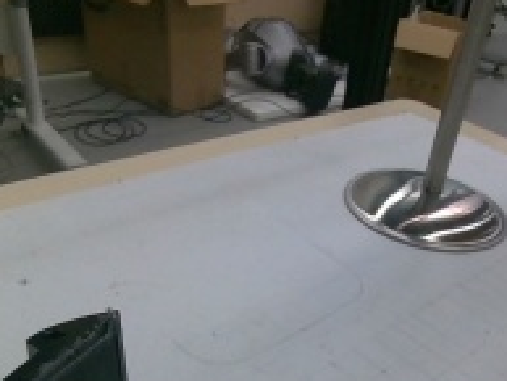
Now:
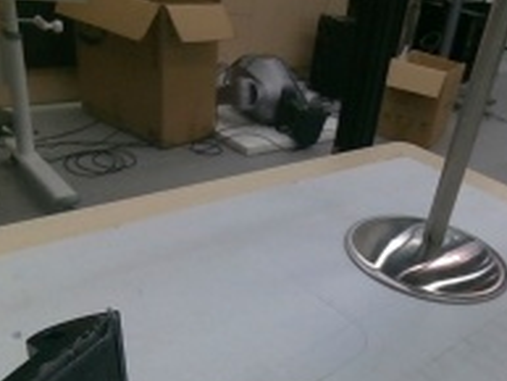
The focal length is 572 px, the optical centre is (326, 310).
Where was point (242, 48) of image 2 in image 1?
[250, 12]
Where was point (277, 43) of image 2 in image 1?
[285, 6]
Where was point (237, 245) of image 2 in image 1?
[237, 198]
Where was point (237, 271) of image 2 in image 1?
[237, 223]
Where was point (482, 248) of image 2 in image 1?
[483, 200]
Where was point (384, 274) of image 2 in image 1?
[383, 225]
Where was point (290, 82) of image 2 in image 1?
[299, 46]
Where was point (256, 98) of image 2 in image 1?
[264, 63]
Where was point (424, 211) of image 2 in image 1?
[423, 164]
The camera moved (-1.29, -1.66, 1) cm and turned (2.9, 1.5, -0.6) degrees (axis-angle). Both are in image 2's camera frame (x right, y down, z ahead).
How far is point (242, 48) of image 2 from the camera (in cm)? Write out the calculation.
Same point in image 1: (250, 12)
Lens distortion: small
With the camera's turn undone = (250, 12) rotated by (-2.9, -1.5, 0.6) degrees = (240, 46)
Parallax in x = 240 - 242 = -2 px, too small to triangulate
Depth by eye ~ 291.0 cm
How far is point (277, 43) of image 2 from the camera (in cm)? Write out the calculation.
Same point in image 1: (285, 6)
Lens distortion: small
With the camera's turn undone = (285, 6) rotated by (-2.9, -1.5, 0.6) degrees = (274, 41)
Parallax in x = 274 - 277 = -3 px, too small to triangulate
Depth by eye ~ 304.5 cm
